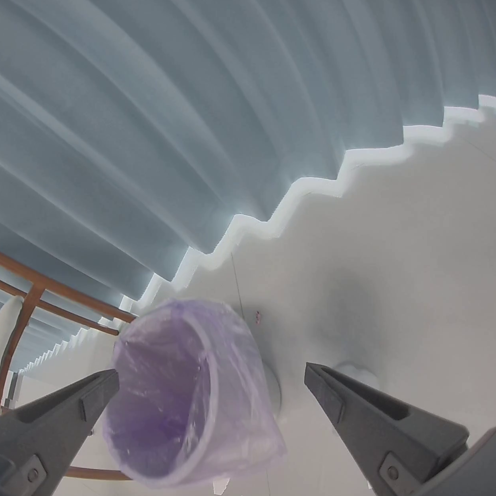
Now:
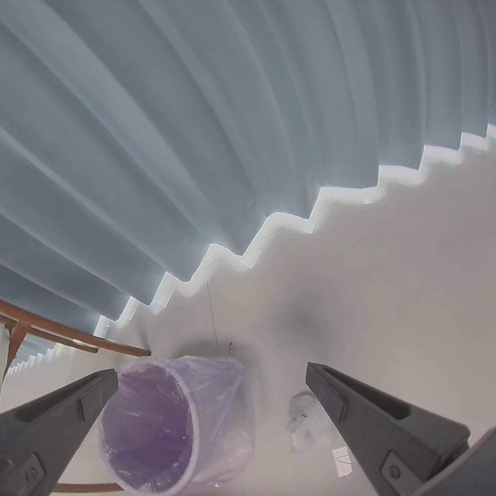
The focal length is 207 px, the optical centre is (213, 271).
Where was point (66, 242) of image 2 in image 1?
[87, 210]
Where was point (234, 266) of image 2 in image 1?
[260, 234]
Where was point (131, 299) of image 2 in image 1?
[154, 276]
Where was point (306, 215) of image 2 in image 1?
[333, 176]
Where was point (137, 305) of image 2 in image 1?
[160, 283]
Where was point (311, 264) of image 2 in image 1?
[343, 225]
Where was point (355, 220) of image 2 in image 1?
[385, 180]
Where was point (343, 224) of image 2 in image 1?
[373, 185]
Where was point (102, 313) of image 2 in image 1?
[125, 293]
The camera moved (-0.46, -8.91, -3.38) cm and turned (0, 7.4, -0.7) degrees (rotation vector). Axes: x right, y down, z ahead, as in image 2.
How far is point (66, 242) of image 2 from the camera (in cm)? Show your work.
Same point in image 1: (87, 210)
Lens distortion: too large to triangulate
Estimated depth ≈ 47.6 cm
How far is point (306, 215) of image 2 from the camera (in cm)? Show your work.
Same point in image 1: (333, 176)
Lens distortion: too large to triangulate
Estimated depth ≈ 55.0 cm
